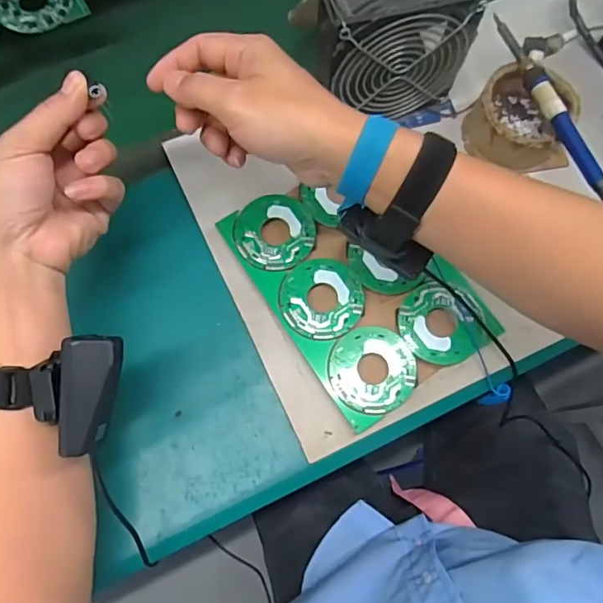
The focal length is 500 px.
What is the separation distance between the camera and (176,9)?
1.770 feet

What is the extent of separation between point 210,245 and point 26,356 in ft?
0.591

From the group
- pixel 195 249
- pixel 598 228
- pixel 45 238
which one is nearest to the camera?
pixel 598 228

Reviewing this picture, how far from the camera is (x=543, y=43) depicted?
48.9 cm

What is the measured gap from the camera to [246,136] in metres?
0.302

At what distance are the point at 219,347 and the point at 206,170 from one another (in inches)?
6.42

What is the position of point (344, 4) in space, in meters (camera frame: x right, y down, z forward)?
(0.032, -0.220, 0.375)

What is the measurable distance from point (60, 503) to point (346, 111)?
294 mm

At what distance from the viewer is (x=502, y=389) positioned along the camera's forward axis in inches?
16.20

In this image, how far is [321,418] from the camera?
0.401 metres

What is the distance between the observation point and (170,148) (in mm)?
457

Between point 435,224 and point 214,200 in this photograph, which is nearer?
point 435,224

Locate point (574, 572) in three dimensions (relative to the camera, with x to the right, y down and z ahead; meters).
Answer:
(0.163, 0.162, 0.294)

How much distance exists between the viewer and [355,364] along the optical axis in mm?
400

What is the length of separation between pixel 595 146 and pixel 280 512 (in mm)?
515

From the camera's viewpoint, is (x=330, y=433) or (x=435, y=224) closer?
(x=435, y=224)

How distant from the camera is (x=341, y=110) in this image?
0.975ft

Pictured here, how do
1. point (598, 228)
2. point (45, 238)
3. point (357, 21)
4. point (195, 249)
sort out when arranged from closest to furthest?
1. point (598, 228)
2. point (45, 238)
3. point (357, 21)
4. point (195, 249)

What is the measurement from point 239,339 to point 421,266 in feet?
0.522

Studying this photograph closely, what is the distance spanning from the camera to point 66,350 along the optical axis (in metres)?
0.287

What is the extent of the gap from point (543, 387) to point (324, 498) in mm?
918

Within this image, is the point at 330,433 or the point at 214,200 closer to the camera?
the point at 330,433

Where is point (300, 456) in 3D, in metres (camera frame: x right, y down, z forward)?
(-0.001, 0.123, 0.391)
